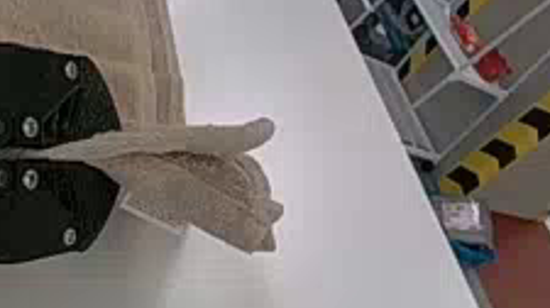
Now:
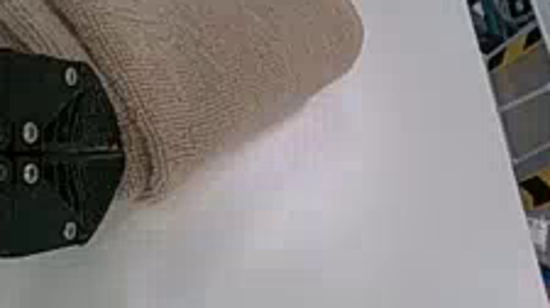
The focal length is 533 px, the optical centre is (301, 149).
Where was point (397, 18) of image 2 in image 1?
out of view
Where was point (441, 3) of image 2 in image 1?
out of view
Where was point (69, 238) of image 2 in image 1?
on the gripper
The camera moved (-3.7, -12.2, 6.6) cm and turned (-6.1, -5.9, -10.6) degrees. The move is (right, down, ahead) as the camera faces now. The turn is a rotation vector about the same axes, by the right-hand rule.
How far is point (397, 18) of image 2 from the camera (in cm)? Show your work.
Same point in image 1: out of view, so can't triangulate
Estimated depth ≈ 44.4 cm
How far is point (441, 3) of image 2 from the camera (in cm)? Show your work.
Same point in image 1: out of view, so can't triangulate
Estimated depth ≈ 50.7 cm
